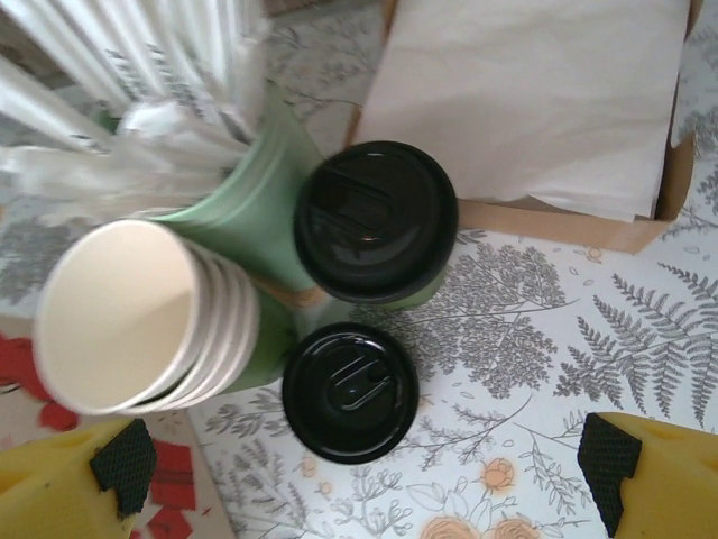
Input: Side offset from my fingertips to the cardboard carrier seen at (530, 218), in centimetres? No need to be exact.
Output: 11 centimetres right, roughly.
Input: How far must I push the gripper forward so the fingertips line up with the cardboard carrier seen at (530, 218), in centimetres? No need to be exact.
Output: About 20 centimetres.
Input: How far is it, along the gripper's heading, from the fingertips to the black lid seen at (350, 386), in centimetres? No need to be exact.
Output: Roughly 17 centimetres.
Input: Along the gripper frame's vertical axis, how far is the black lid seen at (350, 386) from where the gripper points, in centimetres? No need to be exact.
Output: It's 13 centimetres down in the gripper's frame.
